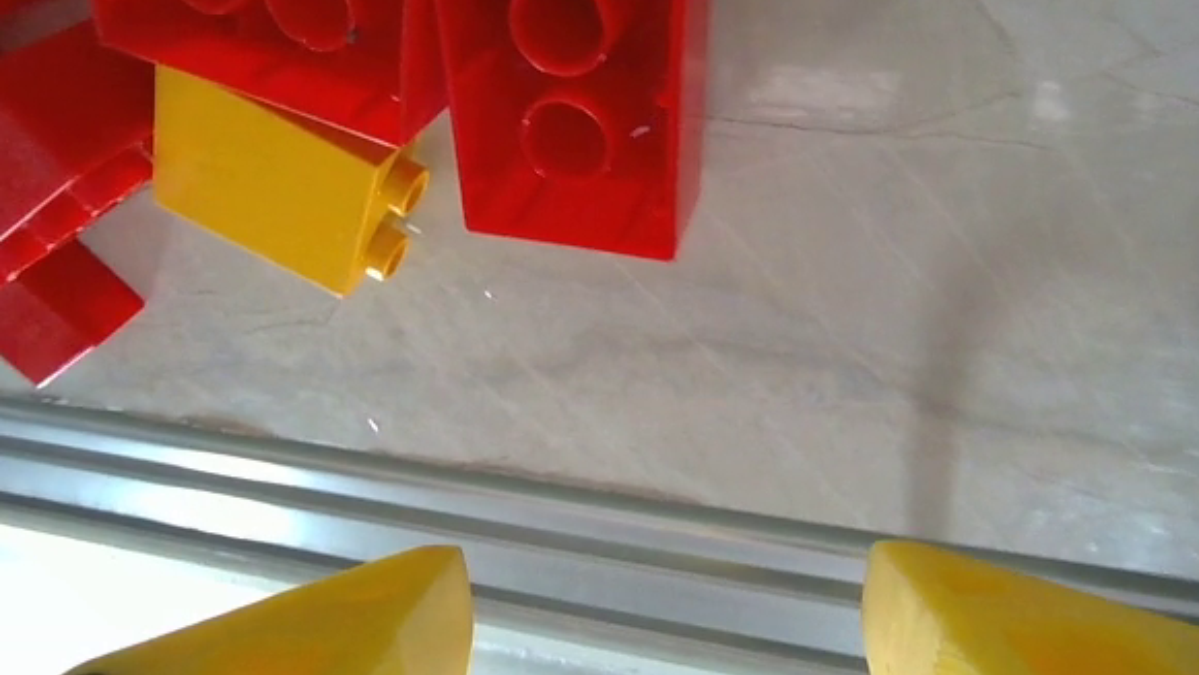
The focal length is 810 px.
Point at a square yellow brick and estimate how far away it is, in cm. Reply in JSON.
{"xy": [304, 195], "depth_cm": 13.3}
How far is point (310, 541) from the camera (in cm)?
23.3
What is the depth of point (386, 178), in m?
0.13
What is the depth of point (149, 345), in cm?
19.5
